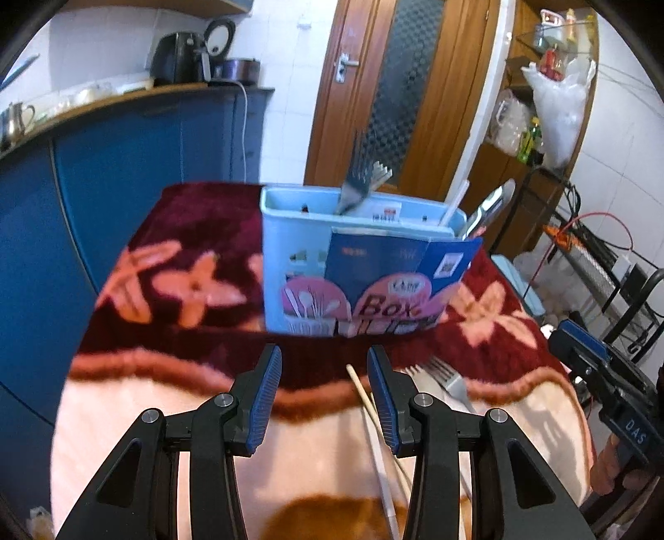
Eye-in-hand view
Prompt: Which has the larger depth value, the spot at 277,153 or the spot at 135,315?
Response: The spot at 277,153

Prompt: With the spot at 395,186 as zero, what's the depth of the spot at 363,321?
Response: About -1.2 m

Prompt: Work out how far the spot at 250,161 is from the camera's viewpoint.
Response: About 1.3 m

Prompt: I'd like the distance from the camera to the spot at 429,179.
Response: About 1.3 m

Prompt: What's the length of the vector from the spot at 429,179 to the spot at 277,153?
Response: About 0.9 m

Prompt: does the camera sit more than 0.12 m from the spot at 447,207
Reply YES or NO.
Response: YES

